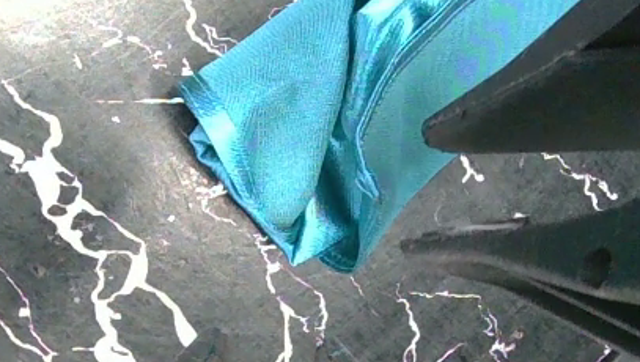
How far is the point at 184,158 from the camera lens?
242mm

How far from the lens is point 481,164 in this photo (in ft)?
0.95

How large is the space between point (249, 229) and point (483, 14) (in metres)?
0.11

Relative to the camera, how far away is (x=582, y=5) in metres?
0.16

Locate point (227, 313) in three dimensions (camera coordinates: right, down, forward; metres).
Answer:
(-0.036, 0.052, 0.259)

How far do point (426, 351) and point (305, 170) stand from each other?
4.67 inches

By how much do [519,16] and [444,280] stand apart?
0.358ft

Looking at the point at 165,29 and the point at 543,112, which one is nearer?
the point at 543,112

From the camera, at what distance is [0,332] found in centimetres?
22.8

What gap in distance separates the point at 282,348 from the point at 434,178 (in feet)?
0.30

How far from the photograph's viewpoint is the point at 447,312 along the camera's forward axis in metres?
0.30

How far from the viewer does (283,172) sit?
22.2 cm

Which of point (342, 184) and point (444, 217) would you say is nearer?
point (342, 184)

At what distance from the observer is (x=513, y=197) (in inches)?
11.75

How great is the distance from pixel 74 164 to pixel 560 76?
154 mm

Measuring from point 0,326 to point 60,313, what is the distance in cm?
2.1

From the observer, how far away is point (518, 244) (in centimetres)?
15.4

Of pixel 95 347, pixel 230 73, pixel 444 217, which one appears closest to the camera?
pixel 230 73

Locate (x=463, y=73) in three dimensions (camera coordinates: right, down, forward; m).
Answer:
(0.051, -0.038, 0.256)

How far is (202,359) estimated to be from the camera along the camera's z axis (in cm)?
11.9

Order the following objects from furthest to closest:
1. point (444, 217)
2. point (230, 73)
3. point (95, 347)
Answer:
point (444, 217) > point (95, 347) > point (230, 73)

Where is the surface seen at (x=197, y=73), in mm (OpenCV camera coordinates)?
(-39, -34, 220)
